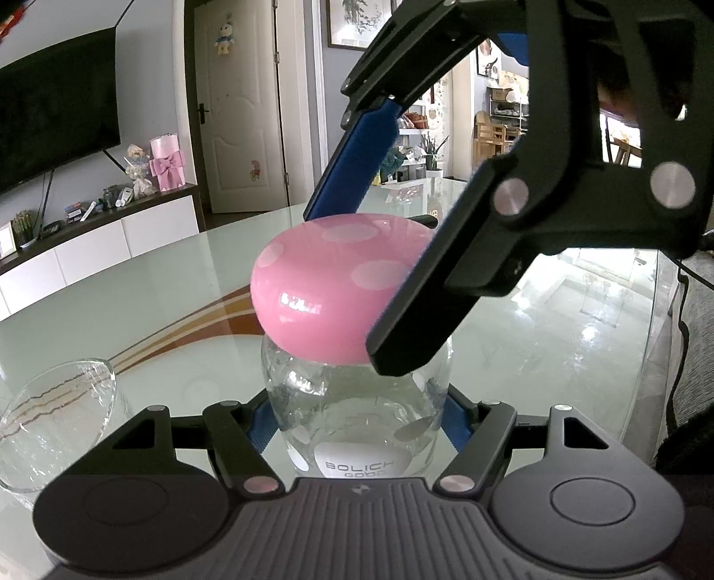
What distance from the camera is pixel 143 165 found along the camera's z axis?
5.842ft

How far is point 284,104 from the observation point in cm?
256.0

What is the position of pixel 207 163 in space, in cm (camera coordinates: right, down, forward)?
(-157.4, -149.8, 311.5)

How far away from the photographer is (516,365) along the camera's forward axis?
12.82 inches

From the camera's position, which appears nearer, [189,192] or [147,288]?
[147,288]

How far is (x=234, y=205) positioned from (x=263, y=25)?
1.93 metres

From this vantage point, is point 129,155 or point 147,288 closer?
point 147,288

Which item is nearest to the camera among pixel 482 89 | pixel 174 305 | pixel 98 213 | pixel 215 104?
pixel 174 305

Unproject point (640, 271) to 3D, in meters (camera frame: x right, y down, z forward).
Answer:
(0.593, -0.070, 0.515)

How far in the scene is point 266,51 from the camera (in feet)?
7.37

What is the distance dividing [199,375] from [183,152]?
2355 mm

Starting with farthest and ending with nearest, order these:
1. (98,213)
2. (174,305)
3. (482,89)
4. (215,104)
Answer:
(482,89)
(215,104)
(98,213)
(174,305)

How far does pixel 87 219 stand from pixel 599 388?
7.806 ft

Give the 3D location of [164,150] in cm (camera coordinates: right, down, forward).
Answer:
(-127.7, -103.6, 181.7)

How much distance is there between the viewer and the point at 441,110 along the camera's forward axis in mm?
3588

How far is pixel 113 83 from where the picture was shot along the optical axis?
1.38 meters

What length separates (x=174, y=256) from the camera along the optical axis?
0.64 metres

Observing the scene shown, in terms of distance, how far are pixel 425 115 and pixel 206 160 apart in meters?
2.44

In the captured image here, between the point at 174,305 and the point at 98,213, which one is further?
the point at 98,213

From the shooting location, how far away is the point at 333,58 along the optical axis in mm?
2379

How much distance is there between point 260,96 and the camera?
100.24 inches

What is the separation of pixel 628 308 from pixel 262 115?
10.291 feet

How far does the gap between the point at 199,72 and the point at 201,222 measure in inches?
72.11
